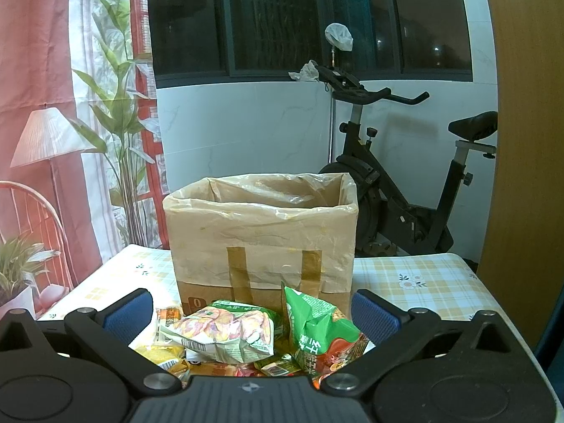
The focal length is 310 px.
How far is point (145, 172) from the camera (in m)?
0.962
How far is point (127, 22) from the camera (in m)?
0.785
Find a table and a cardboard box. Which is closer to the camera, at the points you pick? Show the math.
Table: at (434, 286), depth: about 54.1 cm
Cardboard box: at (260, 248), depth: about 44.0 cm
Comparison: 44.0 < 54.1
Closer to the camera: cardboard box
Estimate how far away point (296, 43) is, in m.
1.715
